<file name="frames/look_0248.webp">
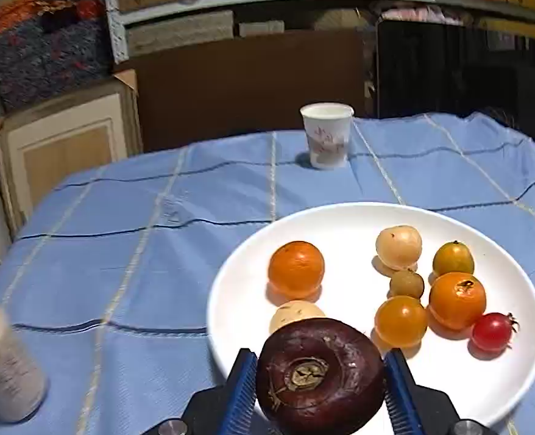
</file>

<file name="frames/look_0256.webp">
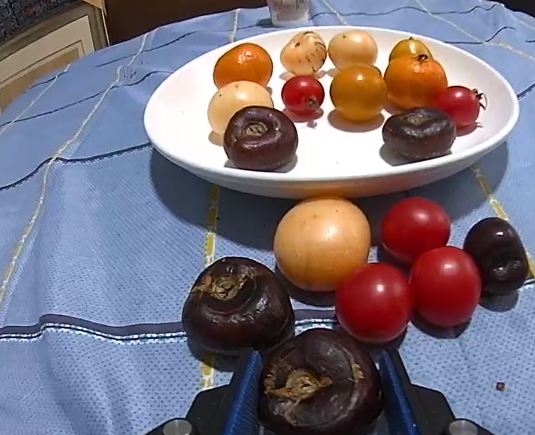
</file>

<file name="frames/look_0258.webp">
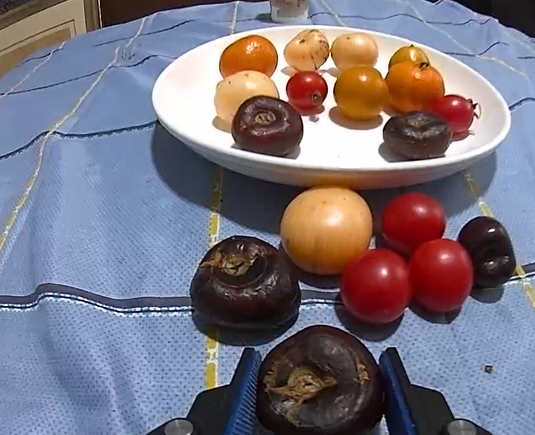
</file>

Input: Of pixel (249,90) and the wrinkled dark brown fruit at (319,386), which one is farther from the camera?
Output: pixel (249,90)
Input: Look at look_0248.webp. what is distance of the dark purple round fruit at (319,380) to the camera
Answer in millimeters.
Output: ~102 millimetres
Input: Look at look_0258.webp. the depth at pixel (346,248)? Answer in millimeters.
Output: ~156 millimetres
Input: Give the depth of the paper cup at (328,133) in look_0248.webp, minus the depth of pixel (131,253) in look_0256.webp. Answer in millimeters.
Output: 304 millimetres
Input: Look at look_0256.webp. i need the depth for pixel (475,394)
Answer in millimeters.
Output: ~112 millimetres
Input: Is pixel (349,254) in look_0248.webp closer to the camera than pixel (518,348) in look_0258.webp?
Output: no
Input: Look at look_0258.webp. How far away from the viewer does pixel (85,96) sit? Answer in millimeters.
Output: ~349 millimetres
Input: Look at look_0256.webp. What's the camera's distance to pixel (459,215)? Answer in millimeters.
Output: ~179 millimetres
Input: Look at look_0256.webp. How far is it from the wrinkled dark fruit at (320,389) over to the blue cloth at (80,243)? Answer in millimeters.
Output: ~174 millimetres
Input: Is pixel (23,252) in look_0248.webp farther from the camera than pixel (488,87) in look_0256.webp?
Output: yes
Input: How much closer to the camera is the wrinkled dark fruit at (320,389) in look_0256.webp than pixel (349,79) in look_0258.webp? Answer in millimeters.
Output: 135 millimetres
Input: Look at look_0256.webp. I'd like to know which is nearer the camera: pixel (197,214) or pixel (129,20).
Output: pixel (197,214)
